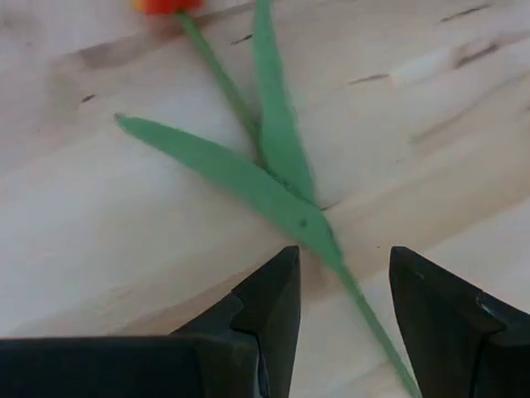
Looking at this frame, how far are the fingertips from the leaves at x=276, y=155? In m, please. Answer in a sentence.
Distance from the claw tips to the leaves at x=276, y=155 is estimated at 0.055 m.
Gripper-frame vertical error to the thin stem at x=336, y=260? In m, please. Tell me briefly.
Go 0.026 m down.
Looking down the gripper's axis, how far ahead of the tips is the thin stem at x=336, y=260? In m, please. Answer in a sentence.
Counting only the direction the gripper points, the thin stem at x=336, y=260 is ahead of the jaw tips by 0.049 m.
